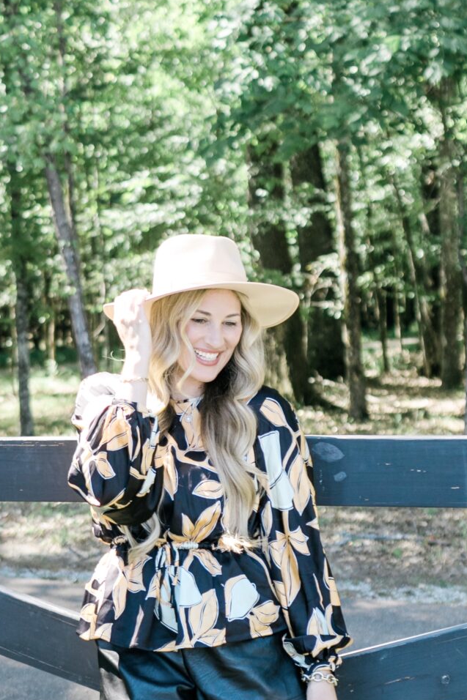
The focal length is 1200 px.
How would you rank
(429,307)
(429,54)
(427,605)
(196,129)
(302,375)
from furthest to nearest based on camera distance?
(429,307)
(302,375)
(196,129)
(429,54)
(427,605)

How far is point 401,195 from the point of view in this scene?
852 inches

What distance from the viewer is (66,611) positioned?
3.02 meters

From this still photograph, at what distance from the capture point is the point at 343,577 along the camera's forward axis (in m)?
8.28

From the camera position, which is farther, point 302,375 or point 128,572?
point 302,375

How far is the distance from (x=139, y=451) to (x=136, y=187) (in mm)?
11683

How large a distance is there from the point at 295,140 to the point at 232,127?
57 cm

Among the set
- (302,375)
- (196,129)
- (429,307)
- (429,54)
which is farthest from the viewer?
(429,307)

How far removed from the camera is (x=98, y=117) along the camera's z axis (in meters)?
13.4

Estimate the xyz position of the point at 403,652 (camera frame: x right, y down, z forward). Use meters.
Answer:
(0.40, 0.71, 2.84)

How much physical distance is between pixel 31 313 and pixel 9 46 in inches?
471

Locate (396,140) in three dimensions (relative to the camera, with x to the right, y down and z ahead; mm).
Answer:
(2108, -2725, 16081)

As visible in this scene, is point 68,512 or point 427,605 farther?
point 68,512

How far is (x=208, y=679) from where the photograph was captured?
262 cm

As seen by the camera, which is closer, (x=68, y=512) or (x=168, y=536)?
(x=168, y=536)

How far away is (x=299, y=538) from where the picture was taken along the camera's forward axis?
2.71m

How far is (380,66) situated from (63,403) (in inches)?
573

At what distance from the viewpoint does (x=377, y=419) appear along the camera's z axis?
16512mm

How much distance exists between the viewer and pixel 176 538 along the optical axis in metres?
2.66

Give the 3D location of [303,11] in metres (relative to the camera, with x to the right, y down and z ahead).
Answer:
(0.59, -2.91, 10.55)

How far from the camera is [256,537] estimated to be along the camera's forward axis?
271 cm

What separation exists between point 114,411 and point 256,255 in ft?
42.1

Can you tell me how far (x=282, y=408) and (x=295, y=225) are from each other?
1202cm
